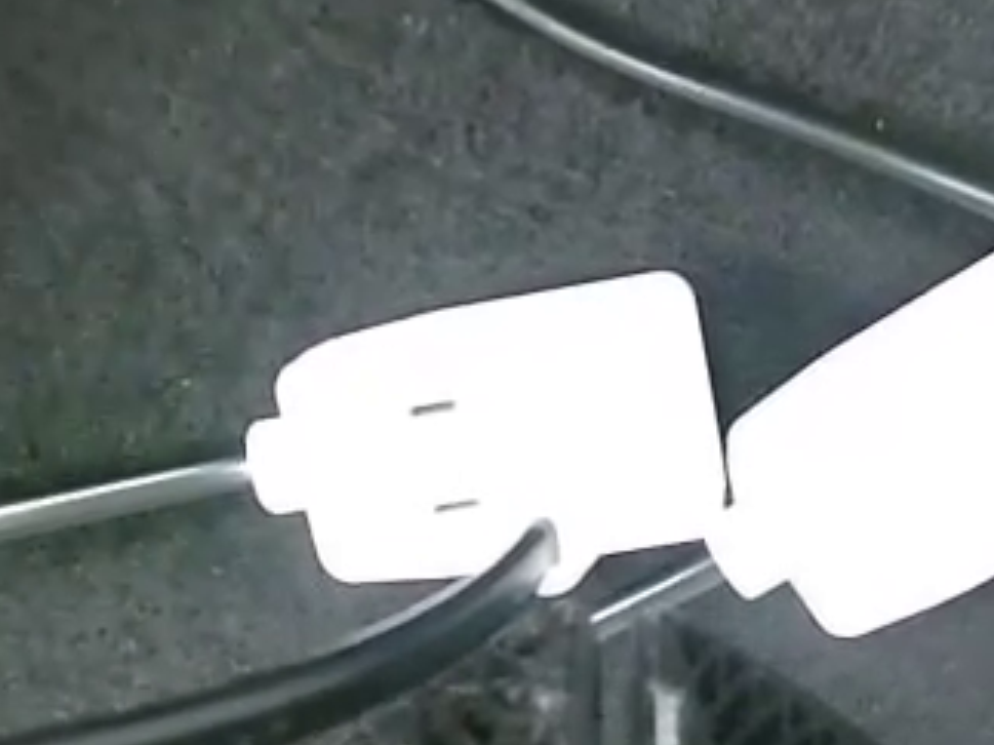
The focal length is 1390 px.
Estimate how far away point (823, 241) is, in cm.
16.9
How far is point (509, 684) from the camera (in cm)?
12.2
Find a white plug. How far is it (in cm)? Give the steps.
Pixel: (435, 432)
Edge pixels: (257, 493), (714, 413)
Span in pixels = √((714 - 257)² + (493 - 413)²) = 464 px
Actual span ≈ 5.5 cm
Depth = focal length × actual span / span in pixels = 1390 × 5.5 / 464 = 16.5 cm
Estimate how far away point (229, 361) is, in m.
0.18
